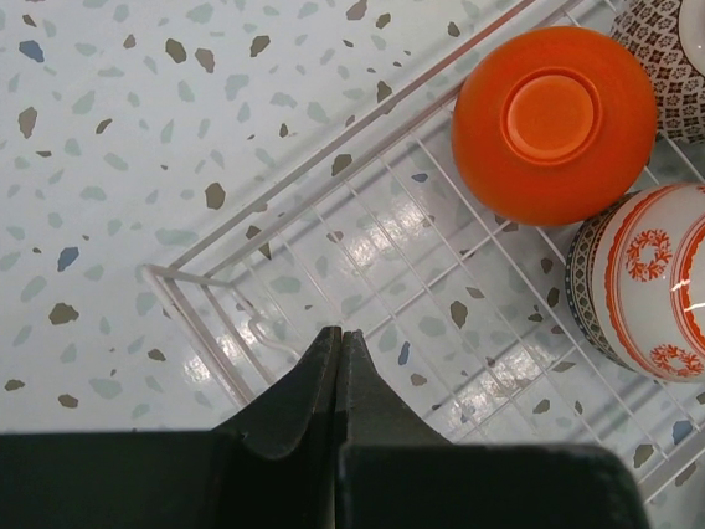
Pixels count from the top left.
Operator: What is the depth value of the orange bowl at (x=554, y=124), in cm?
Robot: Around 23.0 cm.
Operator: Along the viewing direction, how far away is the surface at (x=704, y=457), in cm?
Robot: About 32.3 cm.
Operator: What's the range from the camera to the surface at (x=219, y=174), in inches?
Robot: About 13.5 in from the camera.
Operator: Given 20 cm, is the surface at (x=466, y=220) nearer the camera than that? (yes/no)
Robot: No.
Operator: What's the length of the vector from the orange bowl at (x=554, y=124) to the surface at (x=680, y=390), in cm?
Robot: ~22.5 cm
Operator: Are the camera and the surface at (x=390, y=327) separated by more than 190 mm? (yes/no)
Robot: Yes.
